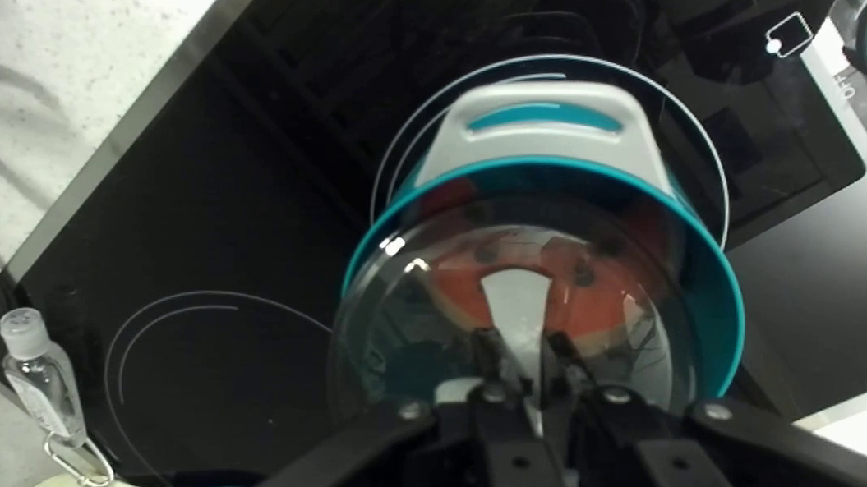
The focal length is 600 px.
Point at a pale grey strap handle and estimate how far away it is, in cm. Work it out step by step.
Pixel: (624, 149)
Edges: (438, 131), (654, 140)
Size in the image = √((654 - 438)² + (140 - 131)²) = 216 px
Actual size ≈ 5.2 cm
Distance from the camera = focal length · actual size / size in the image = 600 · 5.2 / 216 = 14.4 cm
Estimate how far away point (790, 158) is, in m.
0.214
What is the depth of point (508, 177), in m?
0.158
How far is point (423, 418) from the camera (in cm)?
11.8
